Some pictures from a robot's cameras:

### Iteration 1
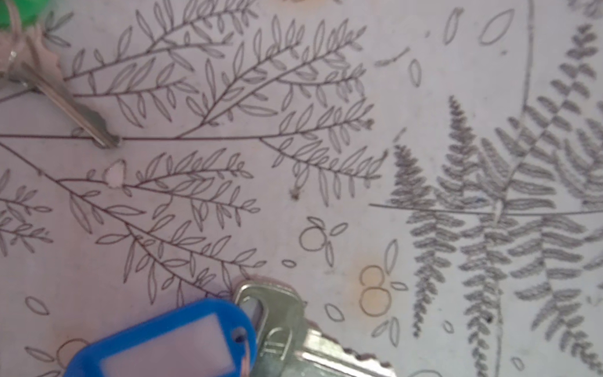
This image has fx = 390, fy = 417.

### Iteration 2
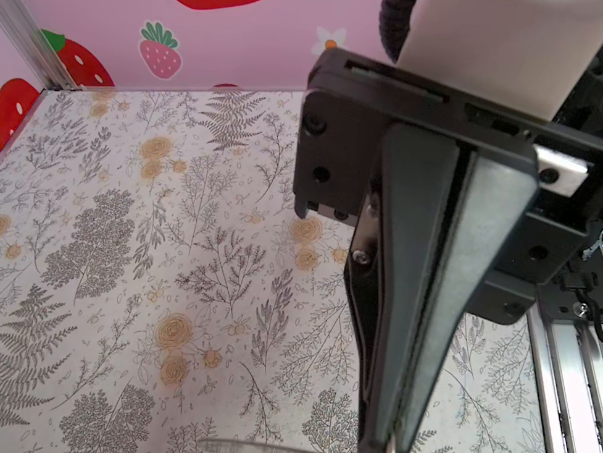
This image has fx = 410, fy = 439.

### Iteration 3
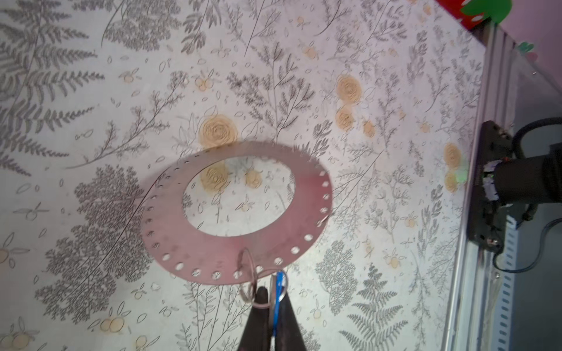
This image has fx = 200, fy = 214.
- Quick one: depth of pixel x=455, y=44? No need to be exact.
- 14 inches
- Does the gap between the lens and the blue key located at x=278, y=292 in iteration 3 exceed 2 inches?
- Yes
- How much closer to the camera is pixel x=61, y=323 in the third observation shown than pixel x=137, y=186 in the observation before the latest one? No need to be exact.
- 17 inches
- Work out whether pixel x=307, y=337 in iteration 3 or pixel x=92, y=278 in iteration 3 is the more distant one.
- Pixel x=307, y=337 in iteration 3
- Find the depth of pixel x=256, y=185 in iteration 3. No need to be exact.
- 8 inches
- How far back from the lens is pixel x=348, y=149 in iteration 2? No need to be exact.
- 5 inches
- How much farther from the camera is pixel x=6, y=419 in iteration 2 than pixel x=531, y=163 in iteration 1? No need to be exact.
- 12 inches
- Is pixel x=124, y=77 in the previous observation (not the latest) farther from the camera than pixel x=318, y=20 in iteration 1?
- Yes
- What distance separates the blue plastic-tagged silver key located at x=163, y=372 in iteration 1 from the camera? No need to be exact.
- 4 inches
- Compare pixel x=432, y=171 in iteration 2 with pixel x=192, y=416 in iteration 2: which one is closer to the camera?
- Pixel x=432, y=171 in iteration 2
